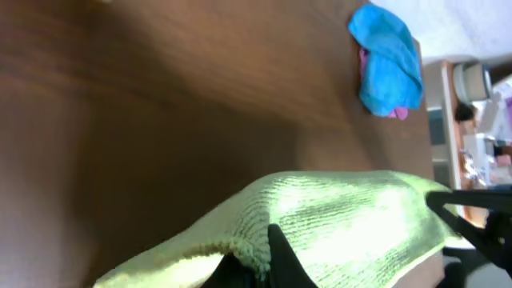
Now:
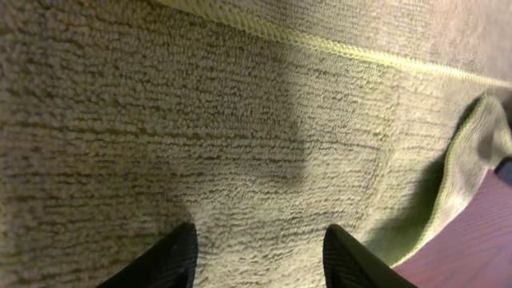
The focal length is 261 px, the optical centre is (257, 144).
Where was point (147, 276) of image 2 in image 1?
on the gripper
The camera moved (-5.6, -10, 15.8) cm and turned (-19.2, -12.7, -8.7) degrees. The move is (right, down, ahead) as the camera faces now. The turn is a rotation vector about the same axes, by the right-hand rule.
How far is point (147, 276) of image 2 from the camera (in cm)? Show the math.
In image 1: it moves with the camera, so can't triangulate
Depth ≈ 5.9 cm
